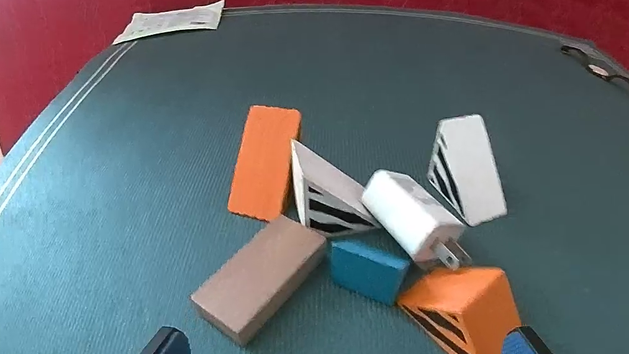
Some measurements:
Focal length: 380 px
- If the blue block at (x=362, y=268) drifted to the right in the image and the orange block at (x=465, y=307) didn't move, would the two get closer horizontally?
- Yes
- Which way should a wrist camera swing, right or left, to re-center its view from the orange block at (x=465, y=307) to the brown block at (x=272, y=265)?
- Left
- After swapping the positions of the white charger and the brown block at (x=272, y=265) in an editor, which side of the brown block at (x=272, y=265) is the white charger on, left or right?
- Left
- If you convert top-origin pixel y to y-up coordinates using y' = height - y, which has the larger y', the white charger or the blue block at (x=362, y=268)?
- The white charger
